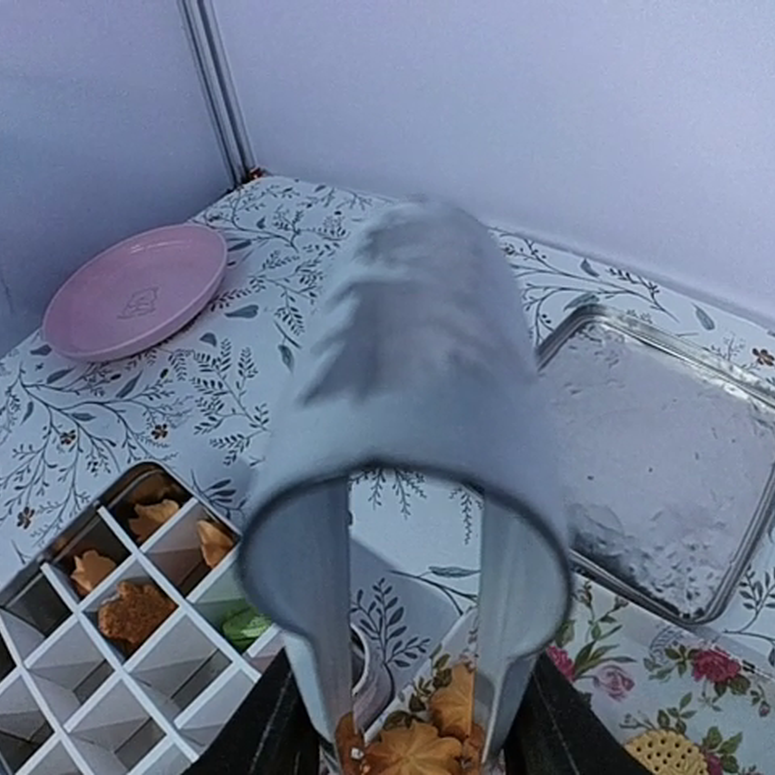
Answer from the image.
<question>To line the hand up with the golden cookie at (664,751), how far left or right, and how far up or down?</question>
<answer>0.11 m right; 0.14 m down</answer>
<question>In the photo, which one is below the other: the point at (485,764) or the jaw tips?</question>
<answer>the point at (485,764)</answer>
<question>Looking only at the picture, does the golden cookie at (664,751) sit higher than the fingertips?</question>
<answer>no</answer>
